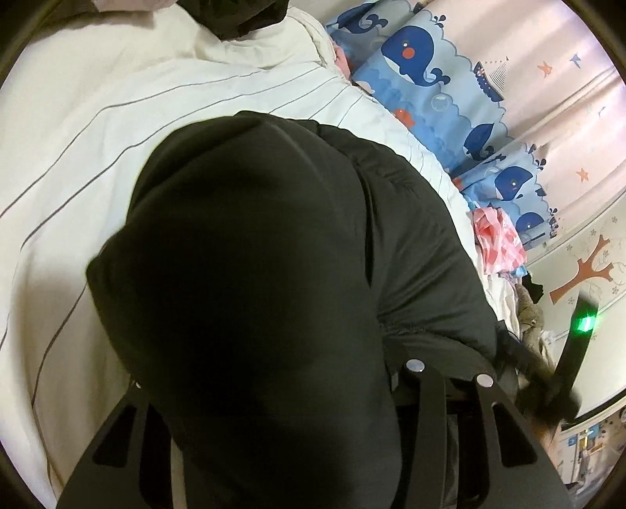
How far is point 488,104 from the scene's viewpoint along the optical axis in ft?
2.16

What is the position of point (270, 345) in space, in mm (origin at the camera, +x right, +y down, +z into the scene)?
(-10, 21, 57)

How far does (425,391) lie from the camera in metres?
0.06

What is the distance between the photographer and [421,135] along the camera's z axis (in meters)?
0.83

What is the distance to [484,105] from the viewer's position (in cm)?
66.8

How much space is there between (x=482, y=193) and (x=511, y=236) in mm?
254

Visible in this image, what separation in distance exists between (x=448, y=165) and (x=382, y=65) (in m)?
0.54

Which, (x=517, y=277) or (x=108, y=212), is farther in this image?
(x=517, y=277)

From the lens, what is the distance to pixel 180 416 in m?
0.05

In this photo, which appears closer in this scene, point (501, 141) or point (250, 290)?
point (250, 290)

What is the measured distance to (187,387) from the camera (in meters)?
0.05

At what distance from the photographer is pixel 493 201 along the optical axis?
2.803ft

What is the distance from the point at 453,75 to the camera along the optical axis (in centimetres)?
61.9

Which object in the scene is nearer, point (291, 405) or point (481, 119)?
point (291, 405)

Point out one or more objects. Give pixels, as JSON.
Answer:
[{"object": "white striped bed sheet", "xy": [98, 137]}, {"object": "large black garment", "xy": [274, 235]}]

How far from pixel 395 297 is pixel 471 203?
39.65 inches

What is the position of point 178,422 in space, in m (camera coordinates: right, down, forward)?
(-0.037, 0.045, 0.049)

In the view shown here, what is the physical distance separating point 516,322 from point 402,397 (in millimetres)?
1045
